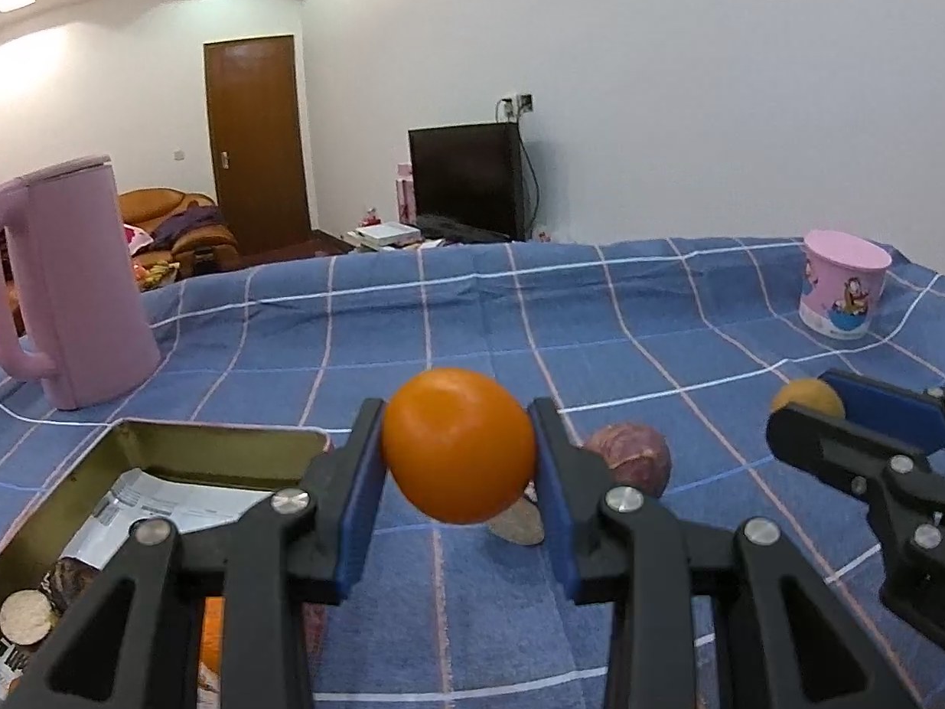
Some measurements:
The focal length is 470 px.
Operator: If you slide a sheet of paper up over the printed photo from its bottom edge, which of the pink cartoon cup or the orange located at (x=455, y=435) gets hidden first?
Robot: the orange
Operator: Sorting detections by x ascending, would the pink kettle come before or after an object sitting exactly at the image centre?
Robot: before
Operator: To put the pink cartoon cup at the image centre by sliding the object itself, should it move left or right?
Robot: left
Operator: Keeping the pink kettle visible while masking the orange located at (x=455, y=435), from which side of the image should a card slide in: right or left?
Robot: right
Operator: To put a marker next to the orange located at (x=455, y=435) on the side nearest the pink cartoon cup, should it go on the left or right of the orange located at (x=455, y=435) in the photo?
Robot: right
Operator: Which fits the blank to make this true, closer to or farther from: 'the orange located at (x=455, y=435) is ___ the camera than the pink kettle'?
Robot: closer to
